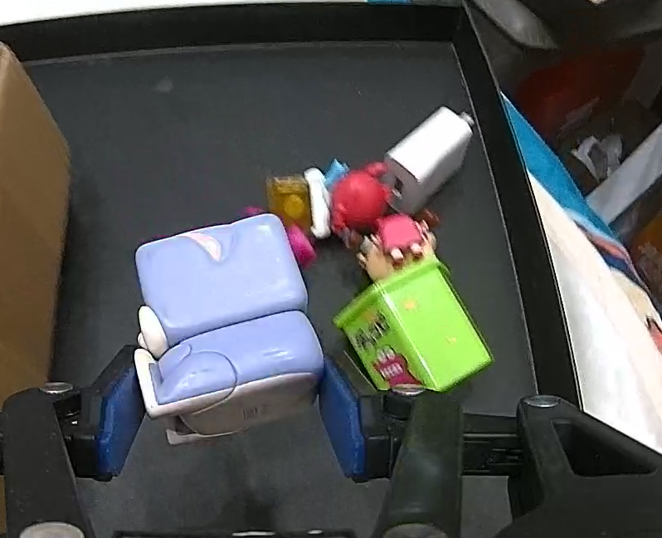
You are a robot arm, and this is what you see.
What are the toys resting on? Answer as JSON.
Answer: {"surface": "black tray"}
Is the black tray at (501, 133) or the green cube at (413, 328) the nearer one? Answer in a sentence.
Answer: The green cube is nearer the lens.
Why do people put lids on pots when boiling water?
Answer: A lid traps heat, so the water boils faster.
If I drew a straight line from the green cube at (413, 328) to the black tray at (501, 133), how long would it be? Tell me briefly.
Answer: About 13.9 cm, straight-line.
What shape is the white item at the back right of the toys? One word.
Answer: Rectangular
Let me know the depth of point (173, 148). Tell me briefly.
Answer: Around 32.5 cm.
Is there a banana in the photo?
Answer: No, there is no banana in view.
